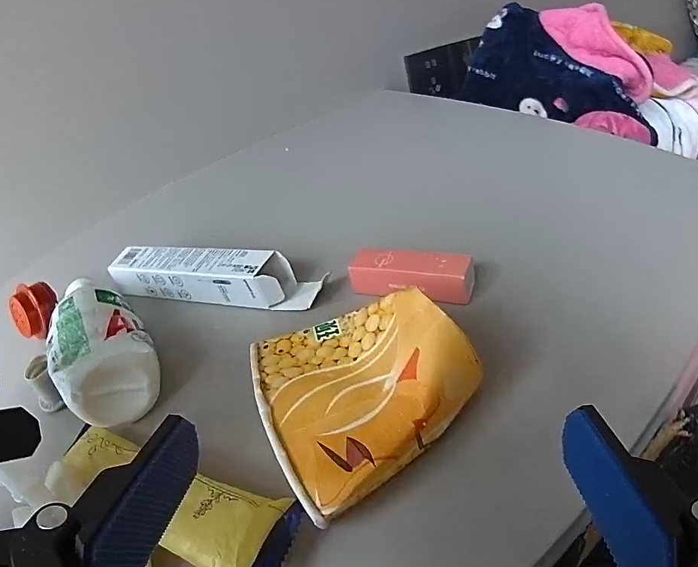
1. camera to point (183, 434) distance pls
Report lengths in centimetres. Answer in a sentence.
From the lens, point (183, 434) is about 10.6 centimetres away.
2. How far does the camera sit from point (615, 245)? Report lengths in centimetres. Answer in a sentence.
The range from the camera to point (615, 245) is 24.6 centimetres.
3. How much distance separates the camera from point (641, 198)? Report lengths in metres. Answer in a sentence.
Measured from the camera, point (641, 198) is 0.277 metres away.
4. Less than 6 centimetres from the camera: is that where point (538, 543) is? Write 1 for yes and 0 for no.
0
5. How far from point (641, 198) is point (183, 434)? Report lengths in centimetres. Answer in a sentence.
Measured in 3D, the distance from point (183, 434) to point (641, 198) is 31.5 centimetres.
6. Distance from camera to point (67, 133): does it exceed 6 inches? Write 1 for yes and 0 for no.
1
